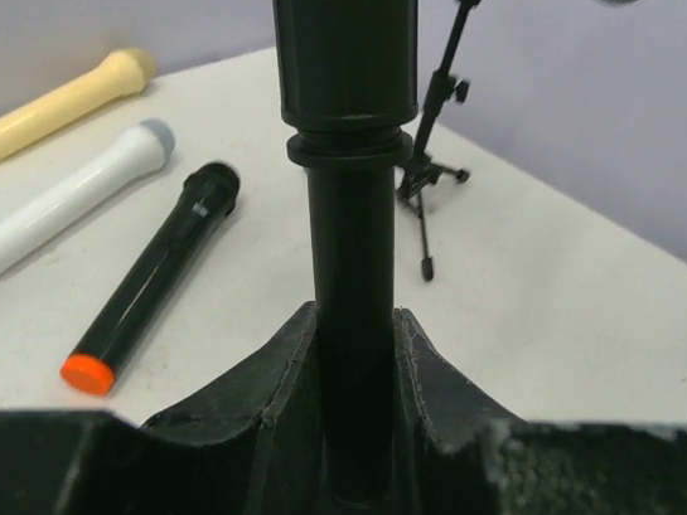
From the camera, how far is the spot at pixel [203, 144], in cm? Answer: 61.7 cm
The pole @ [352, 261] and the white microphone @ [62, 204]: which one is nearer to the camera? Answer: the pole
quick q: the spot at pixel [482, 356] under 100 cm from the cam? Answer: yes
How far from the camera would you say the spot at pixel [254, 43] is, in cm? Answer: 81.2 cm
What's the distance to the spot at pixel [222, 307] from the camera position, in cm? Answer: 45.5 cm
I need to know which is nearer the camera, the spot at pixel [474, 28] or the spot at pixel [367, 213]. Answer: the spot at pixel [367, 213]
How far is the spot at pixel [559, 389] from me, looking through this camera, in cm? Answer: 45.5 cm
